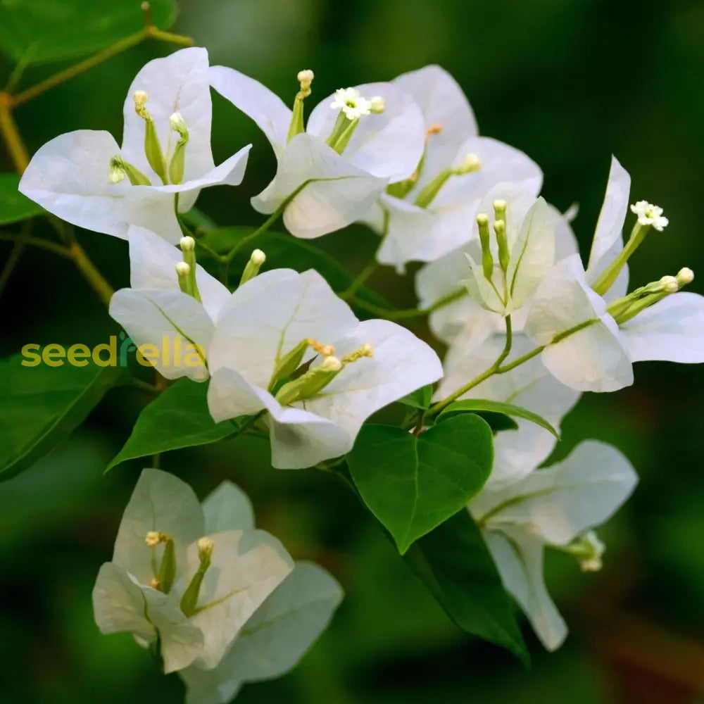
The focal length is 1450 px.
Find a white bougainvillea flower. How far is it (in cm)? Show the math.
Location: (332, 374)
Edges: (212, 345), (434, 381)
Size in pixels = sqrt((434 - 212)^2 + (381 - 345)^2) = 225 px
Physical size ≈ 3.7 cm
Distance from the camera = focal length * physical size / size in pixels = 1450 * 3.7 / 225 = 23.8 cm
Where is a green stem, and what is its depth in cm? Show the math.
Location: (481, 376)
Edges: (430, 417), (512, 339)
Size in pixels = sqrt((512 - 430)^2 + (417 - 339)^2) = 113 px
Physical size ≈ 2.0 cm
Distance from the camera = focal length * physical size / size in pixels = 1450 * 2.0 / 113 = 25.7 cm
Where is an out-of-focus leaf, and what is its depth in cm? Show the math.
Location: (288, 257)
Edges: (208, 231), (389, 306)
Size in pixels = sqrt((389 - 208)^2 + (306 - 231)^2) = 196 px
Physical size ≈ 3.9 cm
Distance from the camera = focal length * physical size / size in pixels = 1450 * 3.9 / 196 = 28.9 cm
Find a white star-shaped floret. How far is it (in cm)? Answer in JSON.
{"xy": [351, 103], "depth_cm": 26.6}
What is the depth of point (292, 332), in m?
0.242
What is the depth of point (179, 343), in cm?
24.2
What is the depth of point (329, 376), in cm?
24.2
